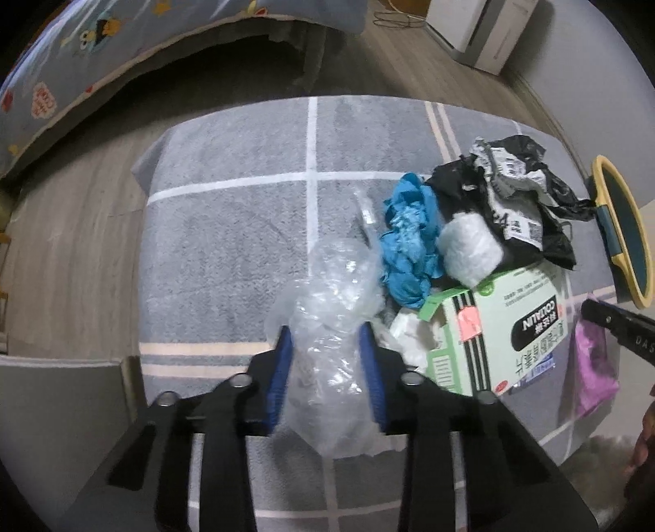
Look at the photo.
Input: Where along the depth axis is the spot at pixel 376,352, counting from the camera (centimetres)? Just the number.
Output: 9.5
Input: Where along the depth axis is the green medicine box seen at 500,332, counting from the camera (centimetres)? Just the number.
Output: 11.7
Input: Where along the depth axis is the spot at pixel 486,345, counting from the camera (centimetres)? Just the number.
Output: 11.5
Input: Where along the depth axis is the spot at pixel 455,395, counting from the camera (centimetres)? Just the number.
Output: 7.0
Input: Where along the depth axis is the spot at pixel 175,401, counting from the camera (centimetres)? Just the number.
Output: 6.2
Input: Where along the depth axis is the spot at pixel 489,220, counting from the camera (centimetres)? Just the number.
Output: 11.8
